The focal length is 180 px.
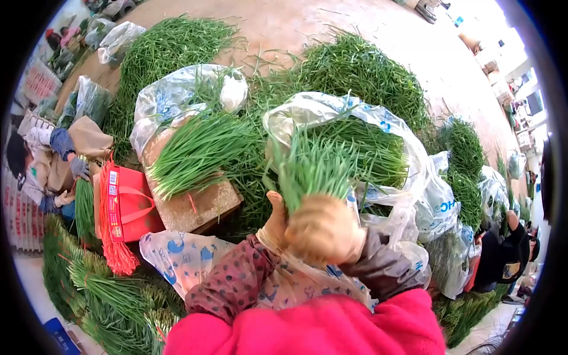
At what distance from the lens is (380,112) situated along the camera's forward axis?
0.56m

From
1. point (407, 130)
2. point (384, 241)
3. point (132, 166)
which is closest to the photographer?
point (384, 241)

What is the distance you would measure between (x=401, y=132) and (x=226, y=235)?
0.89 meters

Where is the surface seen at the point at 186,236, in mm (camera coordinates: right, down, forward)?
(-287, 178, 490)

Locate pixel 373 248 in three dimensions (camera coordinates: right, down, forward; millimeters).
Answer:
(161, 117, 261)

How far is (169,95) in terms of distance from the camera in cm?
72.8

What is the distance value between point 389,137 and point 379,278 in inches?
23.47

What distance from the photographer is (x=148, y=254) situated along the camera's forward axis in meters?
0.43

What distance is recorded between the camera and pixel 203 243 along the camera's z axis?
48.9 centimetres

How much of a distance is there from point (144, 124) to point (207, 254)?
24.09 inches

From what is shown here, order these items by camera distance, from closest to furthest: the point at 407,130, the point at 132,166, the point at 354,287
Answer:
the point at 354,287
the point at 407,130
the point at 132,166

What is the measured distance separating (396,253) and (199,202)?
617mm

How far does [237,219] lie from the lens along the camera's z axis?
73.2 cm

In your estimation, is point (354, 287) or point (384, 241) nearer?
point (384, 241)

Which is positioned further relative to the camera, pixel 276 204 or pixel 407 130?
pixel 407 130

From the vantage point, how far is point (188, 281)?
0.38 m

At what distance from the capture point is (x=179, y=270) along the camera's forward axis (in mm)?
389

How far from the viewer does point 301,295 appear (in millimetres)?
297

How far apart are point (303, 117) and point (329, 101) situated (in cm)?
13.2

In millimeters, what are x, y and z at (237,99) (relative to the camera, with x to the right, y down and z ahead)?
(-190, -363, 755)

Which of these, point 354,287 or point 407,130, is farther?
point 407,130

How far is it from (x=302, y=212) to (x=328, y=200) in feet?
0.13

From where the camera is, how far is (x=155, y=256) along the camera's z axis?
0.41 meters
